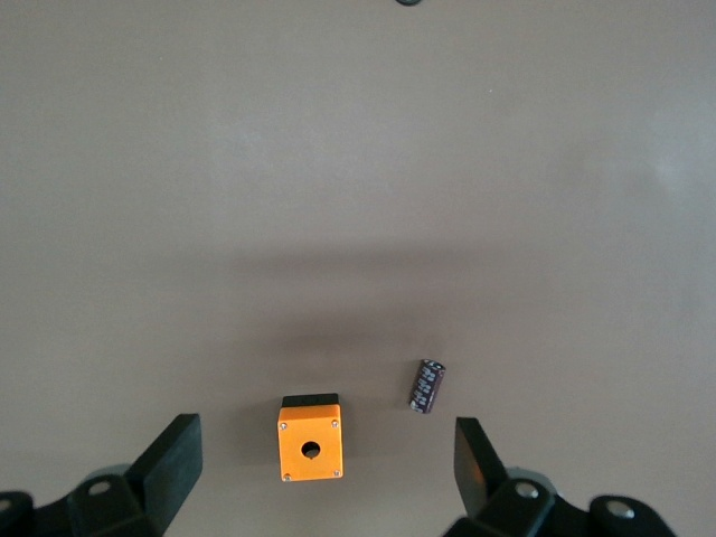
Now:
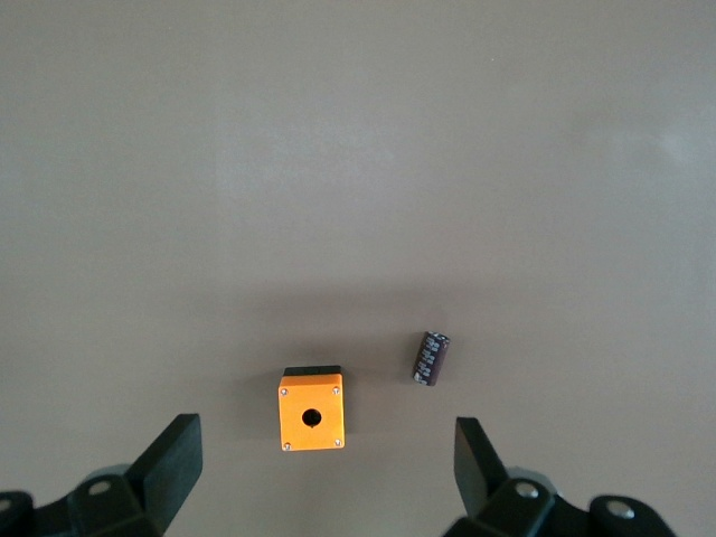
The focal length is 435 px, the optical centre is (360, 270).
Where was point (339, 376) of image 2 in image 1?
[337, 407]
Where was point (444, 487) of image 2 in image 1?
[438, 506]
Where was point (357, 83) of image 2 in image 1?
[355, 115]
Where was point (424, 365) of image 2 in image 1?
[420, 394]
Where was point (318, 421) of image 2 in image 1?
[317, 452]
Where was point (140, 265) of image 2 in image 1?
[137, 298]
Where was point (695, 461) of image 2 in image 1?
[679, 478]
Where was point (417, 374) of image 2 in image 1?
[414, 402]
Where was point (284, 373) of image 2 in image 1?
[283, 403]
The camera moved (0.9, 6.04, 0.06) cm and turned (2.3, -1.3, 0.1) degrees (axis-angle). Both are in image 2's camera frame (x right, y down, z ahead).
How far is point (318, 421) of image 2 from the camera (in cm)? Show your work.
Same point in image 1: (317, 452)
Lens distortion: small
Without the rotation = (317, 452) rotated by (-2.3, 1.3, -0.1) degrees = (327, 473)
Disparity in y = 473 − 421 = 52 px
Pixels from centre = 473 − 270 = 203 px
Depth = (focal length × move down − pixels from centre × move ahead) ÷ disparity = (435 × 6.04 − 203 × 0.06) ÷ 52 = (2627.4 − 12.18) ÷ 52 = 2615.22 ÷ 52 = 50.3 cm
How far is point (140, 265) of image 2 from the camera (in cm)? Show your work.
Same point in image 1: (137, 298)
Lens distortion: small
Without the rotation = (137, 298) rotated by (-2.3, 1.3, -0.1) degrees = (149, 316)
Disparity in y = 316 − 265 = 51 px
Pixels from centre = 316 − 270 = 46 px
Depth = (focal length × move down − pixels from centre × move ahead) ÷ disparity = (435 × 6.04 − 46 × 0.06) ÷ 51 = (2627.4 − 2.76) ÷ 51 = 2624.64 ÷ 51 = 51.5 cm
